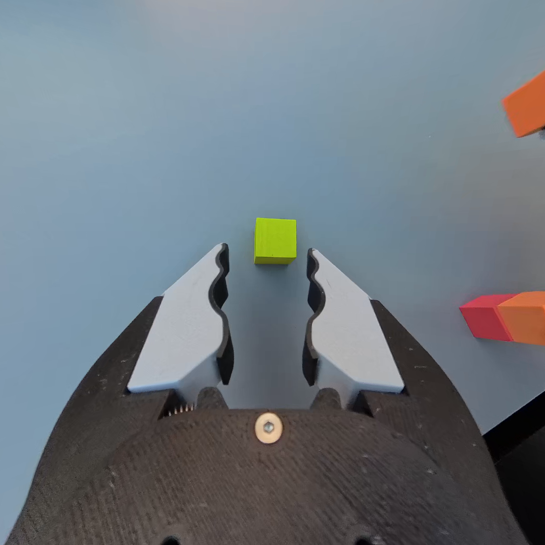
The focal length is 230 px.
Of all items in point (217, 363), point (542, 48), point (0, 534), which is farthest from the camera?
point (542, 48)

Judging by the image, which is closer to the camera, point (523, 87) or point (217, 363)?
point (217, 363)

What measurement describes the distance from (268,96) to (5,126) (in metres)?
0.189

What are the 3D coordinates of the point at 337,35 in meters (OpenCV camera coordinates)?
(0.058, -0.213, 0.205)

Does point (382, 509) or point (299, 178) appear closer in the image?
point (382, 509)

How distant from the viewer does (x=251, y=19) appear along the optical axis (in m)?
0.196

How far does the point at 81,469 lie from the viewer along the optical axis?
0.047 metres

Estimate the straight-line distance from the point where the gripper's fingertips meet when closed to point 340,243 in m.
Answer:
0.058

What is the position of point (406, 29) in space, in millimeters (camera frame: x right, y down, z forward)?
(126, -228, 215)

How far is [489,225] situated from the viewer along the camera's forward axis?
0.194 metres

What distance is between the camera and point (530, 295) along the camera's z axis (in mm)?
150

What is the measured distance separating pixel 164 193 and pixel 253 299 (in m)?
0.100

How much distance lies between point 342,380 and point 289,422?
0.071 feet

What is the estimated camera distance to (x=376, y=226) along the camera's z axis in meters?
0.182

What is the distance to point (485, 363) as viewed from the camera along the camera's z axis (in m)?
0.175

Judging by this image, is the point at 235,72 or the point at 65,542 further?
the point at 235,72

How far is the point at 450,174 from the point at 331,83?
12.9cm

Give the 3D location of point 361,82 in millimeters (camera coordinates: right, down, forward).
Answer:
(78, -167, 201)

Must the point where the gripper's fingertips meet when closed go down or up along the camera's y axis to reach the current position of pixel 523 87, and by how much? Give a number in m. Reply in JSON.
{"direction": "up", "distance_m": 0.088}

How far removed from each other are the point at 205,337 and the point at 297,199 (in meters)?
0.135

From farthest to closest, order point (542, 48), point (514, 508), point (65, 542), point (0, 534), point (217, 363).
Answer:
point (542, 48) → point (514, 508) → point (0, 534) → point (217, 363) → point (65, 542)

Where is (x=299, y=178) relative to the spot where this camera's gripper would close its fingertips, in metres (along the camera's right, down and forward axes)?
(0.021, -0.059, 0.028)

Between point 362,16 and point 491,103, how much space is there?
0.146 m

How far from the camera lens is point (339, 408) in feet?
0.187

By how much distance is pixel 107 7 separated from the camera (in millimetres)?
181

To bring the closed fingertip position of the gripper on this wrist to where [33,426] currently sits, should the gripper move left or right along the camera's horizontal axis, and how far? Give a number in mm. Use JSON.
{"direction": "left", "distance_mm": 142}

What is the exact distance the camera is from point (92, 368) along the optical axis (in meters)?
0.067
